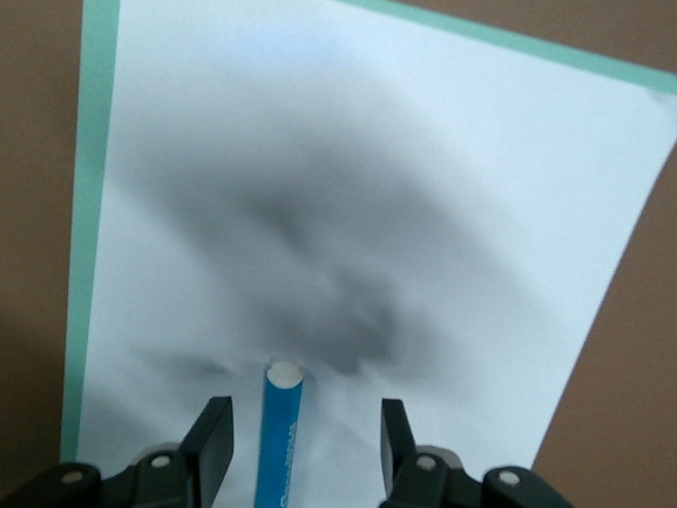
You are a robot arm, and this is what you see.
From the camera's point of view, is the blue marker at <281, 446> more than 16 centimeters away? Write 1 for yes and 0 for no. 1
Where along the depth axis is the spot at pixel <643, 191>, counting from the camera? 18.0 centimeters
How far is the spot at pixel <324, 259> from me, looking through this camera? 18.7 centimeters
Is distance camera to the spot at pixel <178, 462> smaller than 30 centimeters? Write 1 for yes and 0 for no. 1
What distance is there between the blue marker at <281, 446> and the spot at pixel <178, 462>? 9.0 centimeters
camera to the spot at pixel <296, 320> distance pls 19.4 centimeters
